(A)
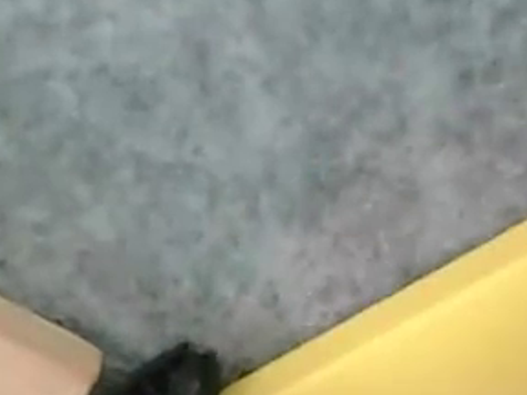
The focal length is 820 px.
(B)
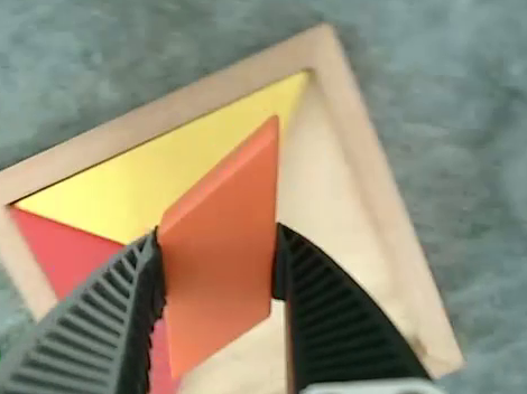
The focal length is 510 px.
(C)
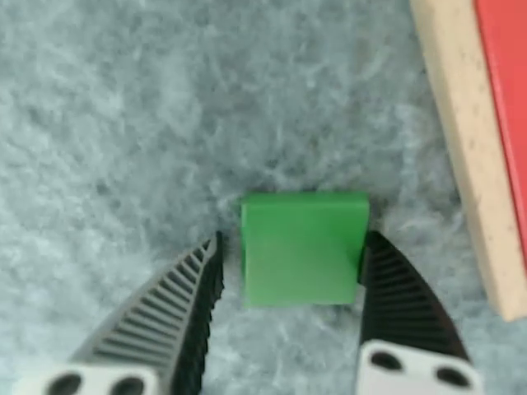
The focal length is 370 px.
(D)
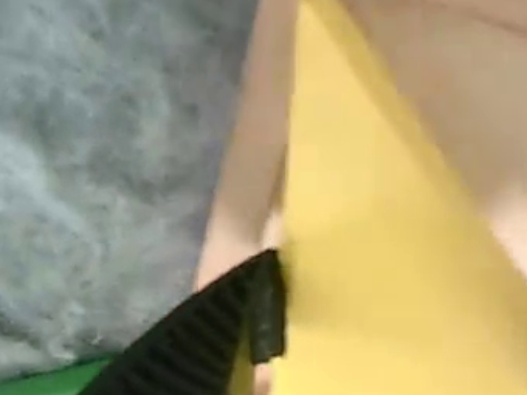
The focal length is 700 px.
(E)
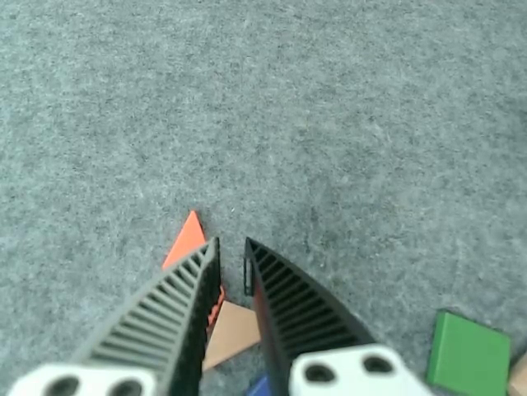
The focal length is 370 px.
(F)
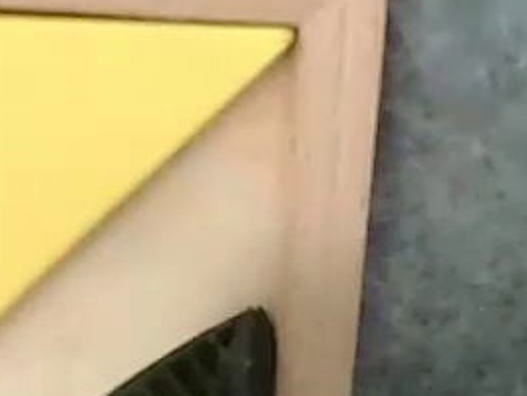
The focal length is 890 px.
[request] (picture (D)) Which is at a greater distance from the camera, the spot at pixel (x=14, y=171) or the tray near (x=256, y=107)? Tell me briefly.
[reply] The more distant is the spot at pixel (x=14, y=171).
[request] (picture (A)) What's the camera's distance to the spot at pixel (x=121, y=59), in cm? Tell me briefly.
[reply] Close to 10cm.
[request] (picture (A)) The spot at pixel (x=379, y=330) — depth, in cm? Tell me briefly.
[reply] Somewhere near 10cm.
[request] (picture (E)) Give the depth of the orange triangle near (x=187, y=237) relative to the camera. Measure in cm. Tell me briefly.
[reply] I'd estimate 19cm.
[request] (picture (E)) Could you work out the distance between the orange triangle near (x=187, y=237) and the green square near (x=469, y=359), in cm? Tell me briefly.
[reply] It comes to 15cm.
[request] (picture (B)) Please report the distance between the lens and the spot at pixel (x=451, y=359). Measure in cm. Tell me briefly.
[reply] About 18cm.
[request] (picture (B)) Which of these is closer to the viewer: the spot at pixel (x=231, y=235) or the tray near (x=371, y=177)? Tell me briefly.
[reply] The spot at pixel (x=231, y=235), it seems.
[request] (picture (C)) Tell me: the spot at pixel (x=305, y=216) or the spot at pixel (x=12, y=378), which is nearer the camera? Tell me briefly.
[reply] The spot at pixel (x=305, y=216) is closest.
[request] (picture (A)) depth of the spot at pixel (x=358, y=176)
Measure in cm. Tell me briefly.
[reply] That's 10cm.
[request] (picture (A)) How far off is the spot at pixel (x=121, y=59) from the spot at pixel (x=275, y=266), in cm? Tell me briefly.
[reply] That's roughly 3cm.
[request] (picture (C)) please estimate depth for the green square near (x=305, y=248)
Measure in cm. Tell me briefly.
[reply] I'd estimate 11cm.
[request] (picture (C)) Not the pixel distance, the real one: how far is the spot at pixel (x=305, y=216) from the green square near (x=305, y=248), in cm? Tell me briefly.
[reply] My estimate is 1cm.
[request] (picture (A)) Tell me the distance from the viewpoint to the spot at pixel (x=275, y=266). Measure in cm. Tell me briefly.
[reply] 11cm or so.
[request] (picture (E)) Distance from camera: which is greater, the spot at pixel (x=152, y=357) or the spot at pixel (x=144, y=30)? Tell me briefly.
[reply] The spot at pixel (x=144, y=30) is the farther one.
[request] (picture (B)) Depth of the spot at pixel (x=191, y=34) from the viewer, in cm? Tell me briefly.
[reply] 16cm.
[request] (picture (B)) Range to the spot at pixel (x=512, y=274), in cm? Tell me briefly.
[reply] Approximately 18cm.
